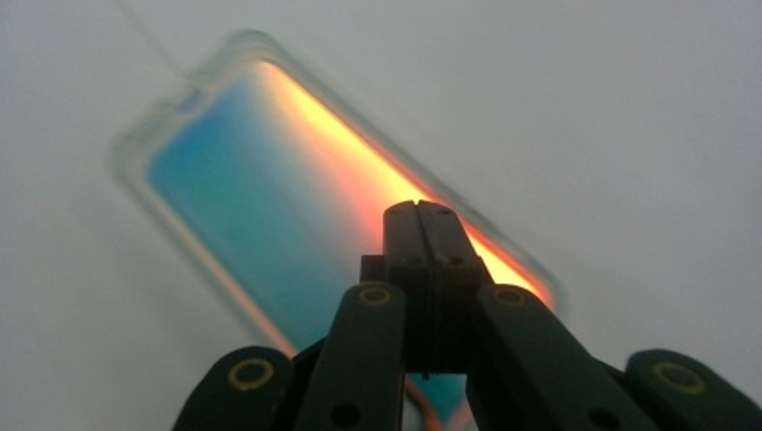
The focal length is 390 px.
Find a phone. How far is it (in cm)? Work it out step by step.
Location: (265, 175)
Edges: (252, 323), (400, 150)
Size in pixels = √((400 − 252)² + (323 − 150)²) = 228 px
Real size ≈ 7.6 cm
Depth = focal length × real size ÷ size in pixels = 390 × 7.6 ÷ 228 = 13.0 cm
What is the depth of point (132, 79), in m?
0.152
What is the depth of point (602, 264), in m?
0.120
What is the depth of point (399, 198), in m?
0.131
